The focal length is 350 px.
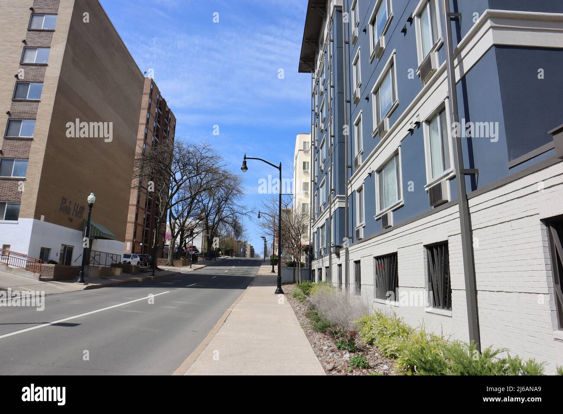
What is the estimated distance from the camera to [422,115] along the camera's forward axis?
882 cm

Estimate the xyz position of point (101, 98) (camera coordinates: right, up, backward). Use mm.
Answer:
(-16991, 10268, -33500)

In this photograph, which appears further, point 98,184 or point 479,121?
point 98,184

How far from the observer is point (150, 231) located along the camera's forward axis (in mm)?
64625

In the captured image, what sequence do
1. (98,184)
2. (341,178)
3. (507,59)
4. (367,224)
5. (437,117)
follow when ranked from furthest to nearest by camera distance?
(98,184)
(341,178)
(367,224)
(437,117)
(507,59)

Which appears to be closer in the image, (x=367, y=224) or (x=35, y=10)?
(x=367, y=224)

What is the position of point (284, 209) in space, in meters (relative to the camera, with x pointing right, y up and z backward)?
(0.35, -0.26, -38.44)

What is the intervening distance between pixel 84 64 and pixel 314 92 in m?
20.0

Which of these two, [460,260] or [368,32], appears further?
[368,32]

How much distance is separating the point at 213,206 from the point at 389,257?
47791 mm

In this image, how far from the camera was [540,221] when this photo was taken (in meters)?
4.80

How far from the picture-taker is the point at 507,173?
559 cm

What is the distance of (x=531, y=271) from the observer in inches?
192

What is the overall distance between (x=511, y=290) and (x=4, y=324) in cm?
1089

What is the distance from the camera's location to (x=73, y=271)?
22.4 meters

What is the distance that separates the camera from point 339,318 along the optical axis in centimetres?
895

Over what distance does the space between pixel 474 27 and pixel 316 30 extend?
25407mm

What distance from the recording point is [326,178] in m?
24.3

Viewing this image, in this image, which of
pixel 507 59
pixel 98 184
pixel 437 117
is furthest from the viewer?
pixel 98 184

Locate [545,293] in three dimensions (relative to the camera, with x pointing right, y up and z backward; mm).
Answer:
(3438, -1127, -4617)

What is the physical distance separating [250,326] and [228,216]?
140 feet

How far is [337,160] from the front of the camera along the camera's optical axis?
66.1 feet

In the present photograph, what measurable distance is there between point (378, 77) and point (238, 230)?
139 ft
